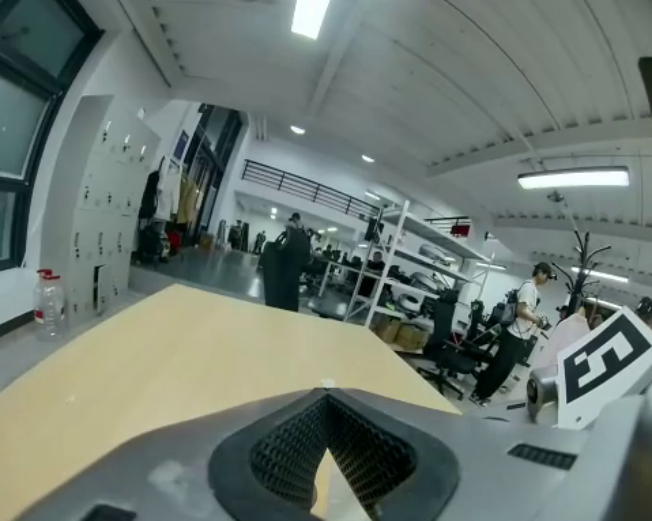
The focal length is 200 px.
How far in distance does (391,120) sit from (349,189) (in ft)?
9.366

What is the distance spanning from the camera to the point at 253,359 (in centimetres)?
46.9

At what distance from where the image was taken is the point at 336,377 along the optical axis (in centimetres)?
49.9

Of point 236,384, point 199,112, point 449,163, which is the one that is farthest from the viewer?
point 199,112

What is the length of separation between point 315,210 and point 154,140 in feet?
11.975

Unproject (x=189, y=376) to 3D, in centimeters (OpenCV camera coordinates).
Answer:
(-27.5, 22.5, 32.7)

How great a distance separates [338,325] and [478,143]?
2557 millimetres

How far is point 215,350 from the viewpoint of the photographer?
0.450m

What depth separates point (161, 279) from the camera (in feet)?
7.179

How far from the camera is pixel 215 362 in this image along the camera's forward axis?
0.403 m

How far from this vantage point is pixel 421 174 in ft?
9.506

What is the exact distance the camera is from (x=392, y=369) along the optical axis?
0.635 metres

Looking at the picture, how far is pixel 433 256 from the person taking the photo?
2.682 metres

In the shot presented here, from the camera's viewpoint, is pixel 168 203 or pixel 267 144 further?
pixel 267 144

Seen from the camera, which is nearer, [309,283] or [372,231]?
[372,231]

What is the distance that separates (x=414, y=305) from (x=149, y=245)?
371.9cm

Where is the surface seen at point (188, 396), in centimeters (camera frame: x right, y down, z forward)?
(-24.8, 23.5, 27.7)

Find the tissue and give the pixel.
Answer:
(345, 499)
